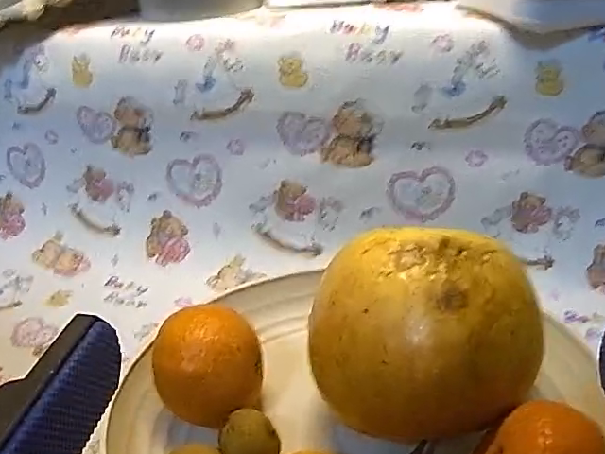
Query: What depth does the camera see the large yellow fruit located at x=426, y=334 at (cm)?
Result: Seen from the camera, the large yellow fruit located at x=426, y=334 lies at a depth of 16.8 cm.
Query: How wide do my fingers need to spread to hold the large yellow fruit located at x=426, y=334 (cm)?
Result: The large yellow fruit located at x=426, y=334 has a width of 7.9 cm.
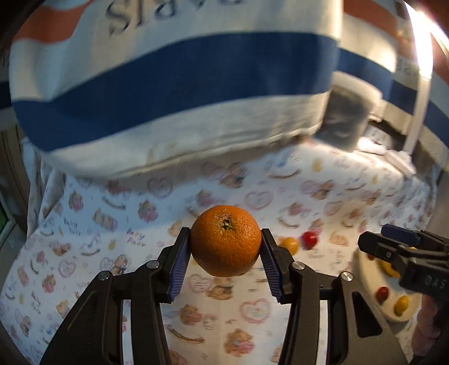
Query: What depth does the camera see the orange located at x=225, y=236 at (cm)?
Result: Seen from the camera, the orange located at x=225, y=236 lies at a depth of 9.6 cm.
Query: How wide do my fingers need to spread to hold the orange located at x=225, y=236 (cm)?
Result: The orange located at x=225, y=236 has a width of 4.4 cm.
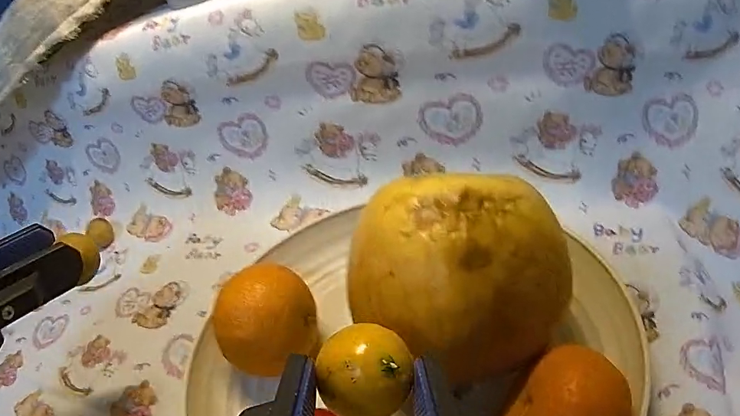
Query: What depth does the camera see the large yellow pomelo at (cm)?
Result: Seen from the camera, the large yellow pomelo lies at a depth of 13.8 cm.
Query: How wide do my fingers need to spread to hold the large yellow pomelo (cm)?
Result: The large yellow pomelo has a width of 7.8 cm.
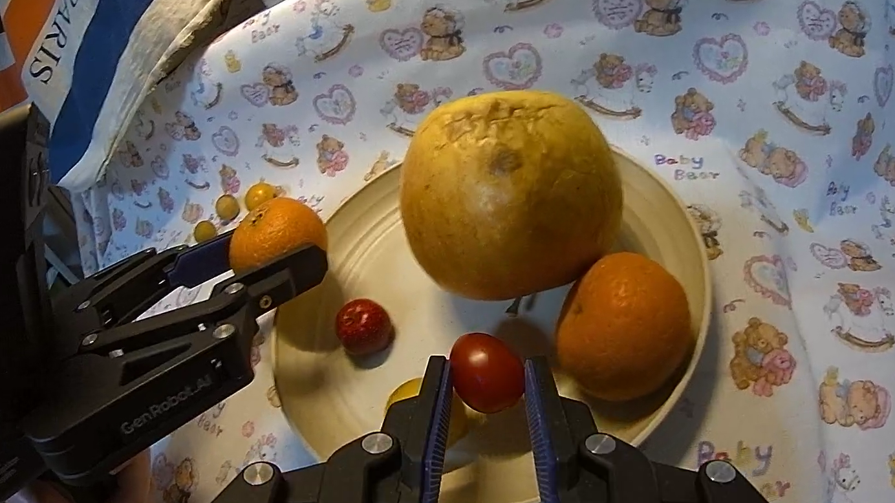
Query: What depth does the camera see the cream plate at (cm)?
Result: Seen from the camera, the cream plate lies at a depth of 15.9 cm.
